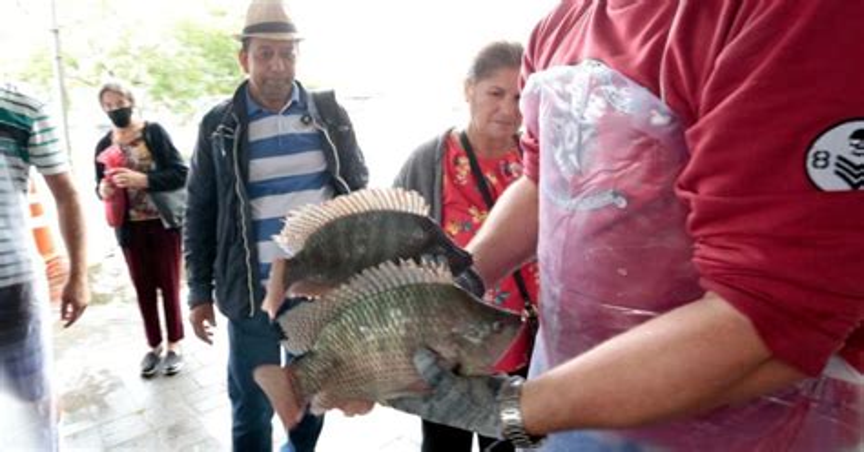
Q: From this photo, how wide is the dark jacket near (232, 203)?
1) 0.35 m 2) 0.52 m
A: 2
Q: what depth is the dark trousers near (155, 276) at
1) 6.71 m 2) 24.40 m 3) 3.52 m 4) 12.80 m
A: 3
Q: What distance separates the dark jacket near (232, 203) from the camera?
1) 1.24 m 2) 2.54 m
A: 2
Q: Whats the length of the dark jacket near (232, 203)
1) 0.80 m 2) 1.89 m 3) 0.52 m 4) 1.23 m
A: 1
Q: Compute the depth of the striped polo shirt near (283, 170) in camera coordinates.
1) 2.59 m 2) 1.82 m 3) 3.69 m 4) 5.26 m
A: 1
